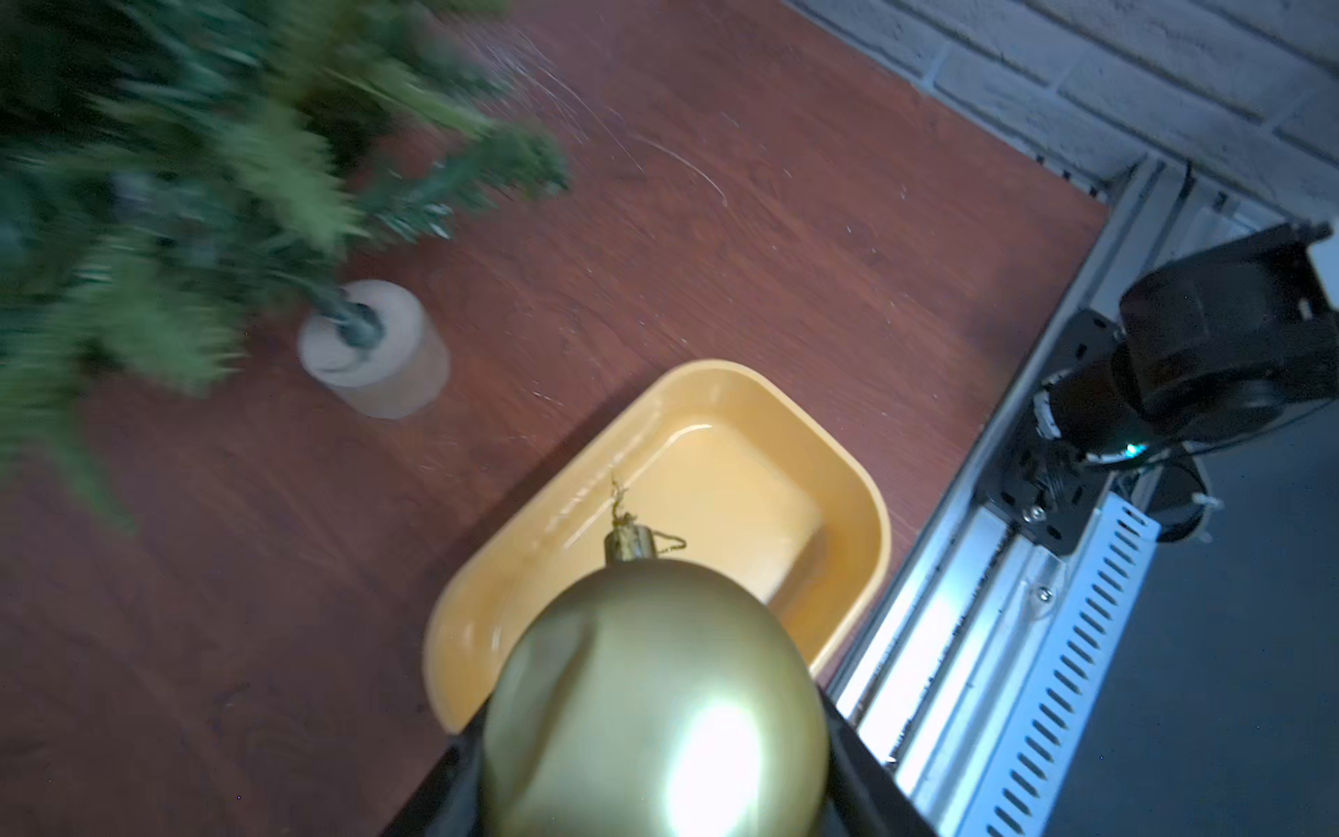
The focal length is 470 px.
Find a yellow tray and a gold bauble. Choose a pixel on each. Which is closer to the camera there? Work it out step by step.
Yellow tray: at (732, 472), depth ≈ 33.8 cm
Gold bauble: at (657, 725), depth ≈ 6.4 cm
Compare the depths: 6.4 < 33.8
Closer: gold bauble
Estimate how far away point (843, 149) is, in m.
0.45
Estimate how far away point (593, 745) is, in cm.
6.4
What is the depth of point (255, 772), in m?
0.27
